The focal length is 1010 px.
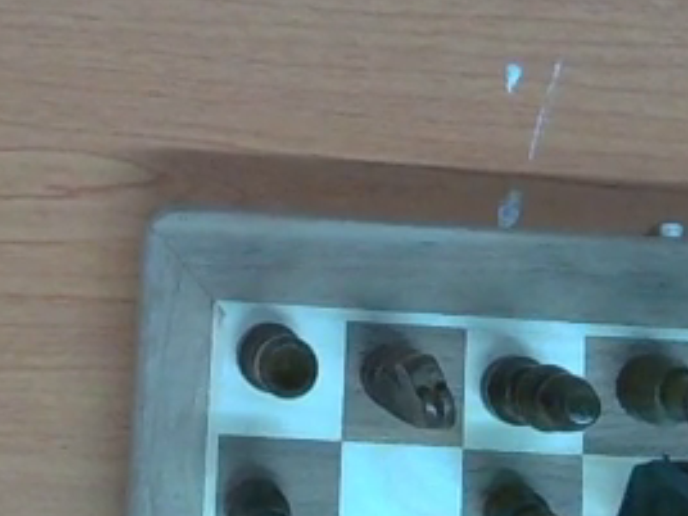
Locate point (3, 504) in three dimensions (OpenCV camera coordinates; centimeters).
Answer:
(-9.1, 6.6, 26.3)

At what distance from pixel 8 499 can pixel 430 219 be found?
13.8cm

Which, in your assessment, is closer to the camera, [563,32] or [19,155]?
[19,155]

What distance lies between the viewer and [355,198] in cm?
28.5

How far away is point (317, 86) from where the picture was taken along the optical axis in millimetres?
283

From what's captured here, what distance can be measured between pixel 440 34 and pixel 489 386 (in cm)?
9.9

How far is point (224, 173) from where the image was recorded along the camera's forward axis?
0.910 feet

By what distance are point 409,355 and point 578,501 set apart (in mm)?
65

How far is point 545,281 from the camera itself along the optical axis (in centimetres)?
27.0

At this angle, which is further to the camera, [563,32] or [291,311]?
[563,32]

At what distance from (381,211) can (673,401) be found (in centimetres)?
8.6

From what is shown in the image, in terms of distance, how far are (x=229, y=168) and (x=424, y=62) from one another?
0.208ft

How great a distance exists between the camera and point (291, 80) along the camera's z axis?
28.2 centimetres

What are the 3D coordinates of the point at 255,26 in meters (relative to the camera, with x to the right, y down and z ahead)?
(-0.025, -0.065, 0.280)

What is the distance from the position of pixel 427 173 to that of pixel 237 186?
54mm

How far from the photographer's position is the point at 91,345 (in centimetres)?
26.9

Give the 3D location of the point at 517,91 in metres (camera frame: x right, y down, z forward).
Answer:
(0.048, -0.048, 0.296)

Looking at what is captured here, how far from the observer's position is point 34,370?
0.871 ft

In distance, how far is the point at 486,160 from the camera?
0.294 metres

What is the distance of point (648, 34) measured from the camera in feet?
0.999
